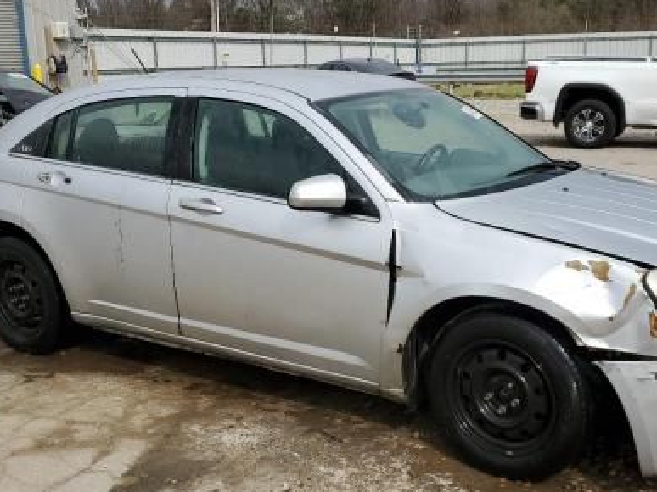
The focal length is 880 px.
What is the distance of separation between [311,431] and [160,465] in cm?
71

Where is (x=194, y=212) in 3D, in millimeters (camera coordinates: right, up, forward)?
(-626, 153, 4182)

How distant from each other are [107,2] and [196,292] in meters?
57.7

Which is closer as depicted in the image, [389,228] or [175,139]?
[389,228]

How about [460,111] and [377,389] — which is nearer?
[377,389]

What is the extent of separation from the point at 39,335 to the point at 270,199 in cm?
186

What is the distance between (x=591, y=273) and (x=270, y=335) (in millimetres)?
1522

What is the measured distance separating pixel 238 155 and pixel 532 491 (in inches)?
79.2

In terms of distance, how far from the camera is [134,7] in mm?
58625

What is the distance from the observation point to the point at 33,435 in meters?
4.13

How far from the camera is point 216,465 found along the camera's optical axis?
12.3ft

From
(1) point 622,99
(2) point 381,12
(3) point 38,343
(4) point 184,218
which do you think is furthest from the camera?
(2) point 381,12

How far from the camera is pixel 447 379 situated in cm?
352

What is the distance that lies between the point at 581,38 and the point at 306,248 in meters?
35.1

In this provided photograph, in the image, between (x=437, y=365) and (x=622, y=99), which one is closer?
(x=437, y=365)

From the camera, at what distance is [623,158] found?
1333 centimetres

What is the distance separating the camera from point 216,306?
420 centimetres

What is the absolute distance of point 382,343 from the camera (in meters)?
3.67

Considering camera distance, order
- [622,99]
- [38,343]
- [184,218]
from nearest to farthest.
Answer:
[184,218], [38,343], [622,99]

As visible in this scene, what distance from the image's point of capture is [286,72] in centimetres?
481

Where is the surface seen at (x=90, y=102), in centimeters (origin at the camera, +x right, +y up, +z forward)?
(-127, 77, 485)

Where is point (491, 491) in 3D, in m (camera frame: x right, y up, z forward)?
(0.64, -0.97, 3.43)

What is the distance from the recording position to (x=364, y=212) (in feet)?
12.2
